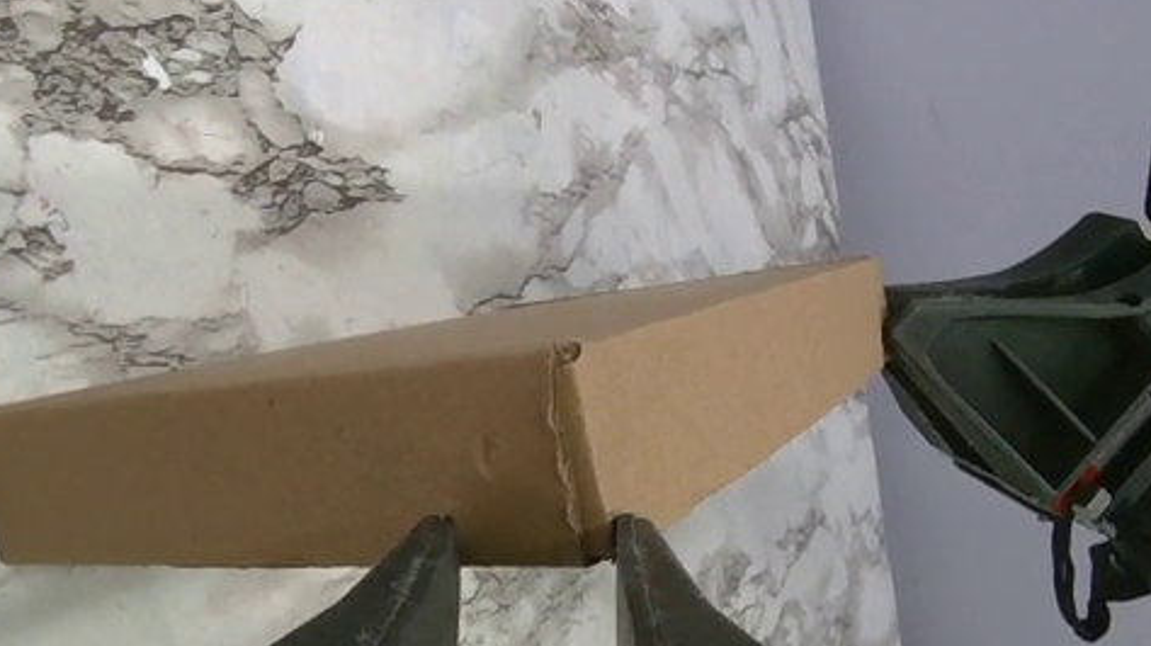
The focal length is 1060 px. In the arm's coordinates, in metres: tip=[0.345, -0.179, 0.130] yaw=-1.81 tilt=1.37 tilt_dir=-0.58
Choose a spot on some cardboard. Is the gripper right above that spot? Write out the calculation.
Cardboard: at (533, 418)
Where the gripper would land: (26, 594)
Offset right in the picture ≈ -0.015 m (as if seen from straight overhead; perspective puts the point's pixel right of the landing spot)
Offset up in the picture ≈ 0.012 m
Picture right, in the arm's axes = (cos(yaw), sin(yaw)) = (cos(-1.81), sin(-1.81)) = (-0.237, -0.972)
Picture up, in the arm's axes = (-sin(yaw), cos(yaw)) = (0.972, -0.237)
Move = offset right × picture right + offset up × picture up = -0.015 × (-0.237, -0.972) + 0.012 × (0.972, -0.237) = (0.015, 0.012) m
Goal = tip + move = (0.345, -0.179) + (0.015, 0.012) = (0.360, -0.167) m
Distance to move = √(0.015² + 0.012²) = 0.019 m
Lined up (within 0.02 m)? 0.019 < 0.02, so yes
